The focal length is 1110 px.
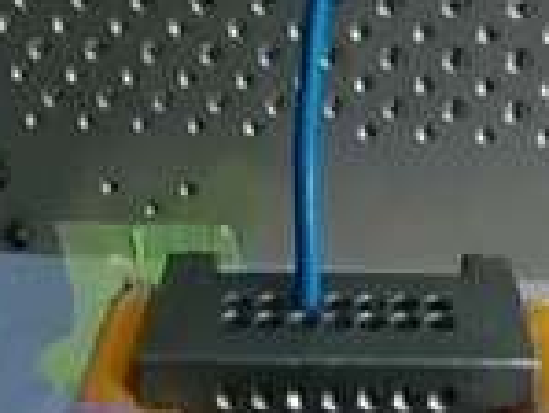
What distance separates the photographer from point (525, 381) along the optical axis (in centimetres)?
11.3

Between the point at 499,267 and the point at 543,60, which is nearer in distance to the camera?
the point at 499,267

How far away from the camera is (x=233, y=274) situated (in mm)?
127

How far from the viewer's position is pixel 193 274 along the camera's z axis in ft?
0.419

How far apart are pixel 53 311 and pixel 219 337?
1.394 feet

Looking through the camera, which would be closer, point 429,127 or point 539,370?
point 539,370

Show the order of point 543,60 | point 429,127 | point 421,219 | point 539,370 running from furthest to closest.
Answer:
point 421,219 → point 429,127 → point 543,60 → point 539,370

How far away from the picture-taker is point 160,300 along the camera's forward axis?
0.404 feet

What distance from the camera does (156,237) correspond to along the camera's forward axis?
42.9 cm

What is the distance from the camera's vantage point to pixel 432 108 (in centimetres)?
36.4

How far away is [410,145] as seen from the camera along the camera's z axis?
377mm

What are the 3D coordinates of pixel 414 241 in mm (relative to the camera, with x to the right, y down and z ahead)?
(52, 13, 406)

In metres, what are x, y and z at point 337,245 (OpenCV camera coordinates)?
(0.023, 0.014, 0.414)

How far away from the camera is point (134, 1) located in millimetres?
359

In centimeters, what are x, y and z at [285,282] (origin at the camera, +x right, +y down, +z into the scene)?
(0.1, 0.8, 12.4)

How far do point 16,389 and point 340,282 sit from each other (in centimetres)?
46.0

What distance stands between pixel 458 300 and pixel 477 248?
0.940 feet

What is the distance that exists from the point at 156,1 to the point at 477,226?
138 millimetres

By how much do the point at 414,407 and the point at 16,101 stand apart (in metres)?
0.306

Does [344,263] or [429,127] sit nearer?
[429,127]

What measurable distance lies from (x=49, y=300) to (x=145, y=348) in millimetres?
421

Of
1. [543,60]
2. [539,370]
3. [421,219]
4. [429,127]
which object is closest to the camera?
[539,370]

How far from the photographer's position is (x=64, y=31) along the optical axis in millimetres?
372
